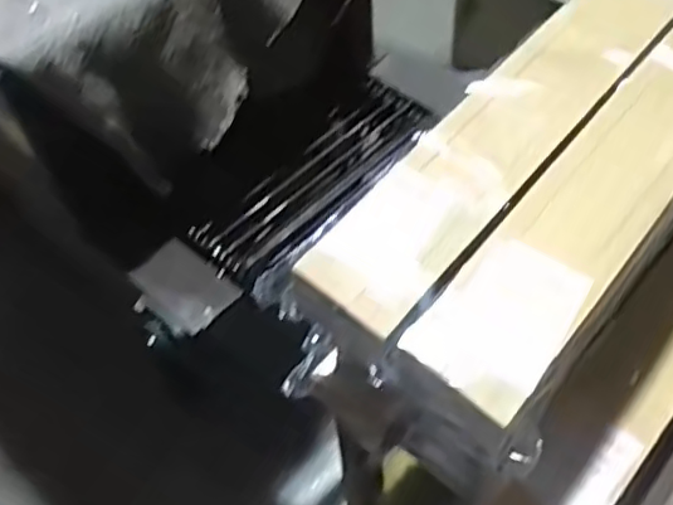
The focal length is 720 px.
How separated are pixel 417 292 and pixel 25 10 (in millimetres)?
520

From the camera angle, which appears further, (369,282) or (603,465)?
(603,465)

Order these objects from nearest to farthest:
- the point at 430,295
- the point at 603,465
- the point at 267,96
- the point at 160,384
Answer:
the point at 430,295 < the point at 603,465 < the point at 267,96 < the point at 160,384

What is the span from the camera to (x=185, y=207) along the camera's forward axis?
970 millimetres

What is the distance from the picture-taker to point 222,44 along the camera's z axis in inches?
34.11

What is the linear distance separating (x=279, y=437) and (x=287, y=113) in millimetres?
788

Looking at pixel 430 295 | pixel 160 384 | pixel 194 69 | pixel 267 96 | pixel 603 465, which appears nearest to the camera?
pixel 430 295

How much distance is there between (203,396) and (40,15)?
0.887m

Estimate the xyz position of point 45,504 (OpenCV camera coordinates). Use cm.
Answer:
(-58.2, 50.6, 148.0)

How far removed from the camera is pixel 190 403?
1454mm

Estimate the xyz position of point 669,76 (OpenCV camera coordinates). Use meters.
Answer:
(0.306, -0.162, 0.645)

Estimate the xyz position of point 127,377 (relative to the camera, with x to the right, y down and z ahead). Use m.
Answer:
(-0.394, 0.236, 1.386)

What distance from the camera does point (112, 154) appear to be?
0.901 metres

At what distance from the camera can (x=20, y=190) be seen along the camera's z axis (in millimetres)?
976

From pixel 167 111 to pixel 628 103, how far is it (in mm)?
519

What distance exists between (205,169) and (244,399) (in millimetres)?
692

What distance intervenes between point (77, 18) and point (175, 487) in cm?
103.4

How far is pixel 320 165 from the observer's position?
3.428 ft

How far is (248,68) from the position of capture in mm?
912

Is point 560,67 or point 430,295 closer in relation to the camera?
point 430,295

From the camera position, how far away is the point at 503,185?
0.585 metres

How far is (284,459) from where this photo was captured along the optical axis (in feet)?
4.969

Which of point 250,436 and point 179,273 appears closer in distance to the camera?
point 179,273
